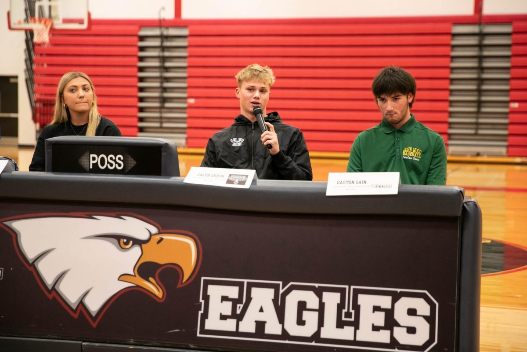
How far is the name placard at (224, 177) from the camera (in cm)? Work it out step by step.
Edges: (186, 175), (256, 178)
Actual size ≈ 29.4 cm
Size in the image = √((256 − 186)² + (178 − 175)²) = 70 px
Focal length ≈ 1260 px
Distance from the camera = focal length × actual size ÷ size in the image = 1260 × 29.4 ÷ 70 = 529.2 cm
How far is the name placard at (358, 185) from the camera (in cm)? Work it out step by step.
Edges: (327, 183), (399, 183)
Actual size ≈ 30.0 cm
Size in the image = 399 − 327 = 72 px
Distance from the camera = focal length × actual size ÷ size in the image = 1260 × 30.0 ÷ 72 = 525.0 cm
